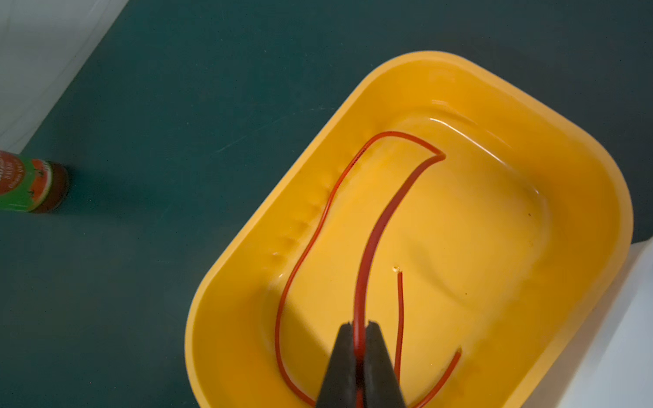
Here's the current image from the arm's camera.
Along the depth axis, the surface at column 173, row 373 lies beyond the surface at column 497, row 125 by 0.095 m.
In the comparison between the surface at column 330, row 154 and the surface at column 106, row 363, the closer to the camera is the surface at column 330, row 154.
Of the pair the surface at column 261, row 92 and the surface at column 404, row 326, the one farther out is the surface at column 261, row 92.
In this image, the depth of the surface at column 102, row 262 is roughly 0.322 m.
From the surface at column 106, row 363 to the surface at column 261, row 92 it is 0.267 m.
